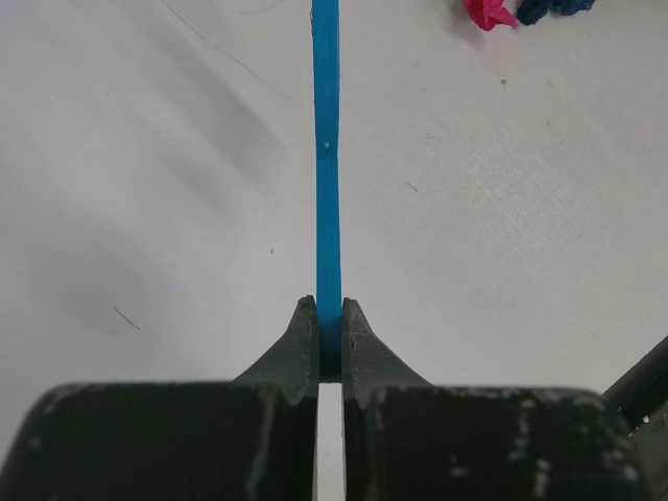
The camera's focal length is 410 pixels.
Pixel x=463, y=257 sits 31.9 centimeters from the camera.
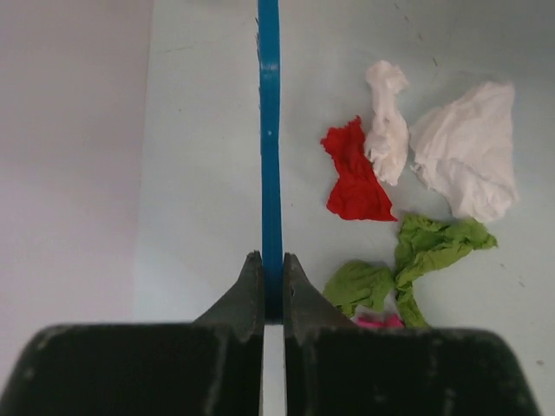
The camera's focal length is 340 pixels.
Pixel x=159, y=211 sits 44.8 centimeters from the camera.
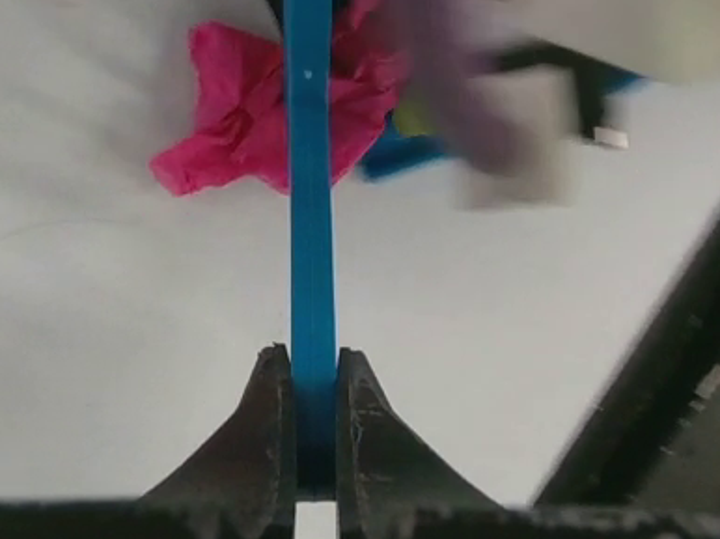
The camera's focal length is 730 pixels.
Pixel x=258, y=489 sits 7.6 centimeters from the camera.
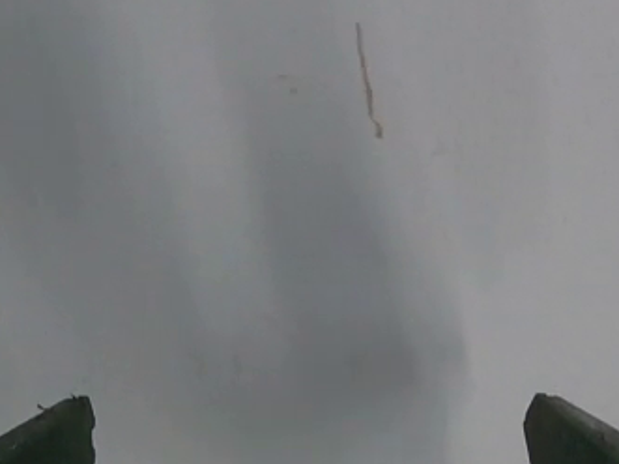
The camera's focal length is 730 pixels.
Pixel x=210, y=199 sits 17.6 centimeters from the camera.
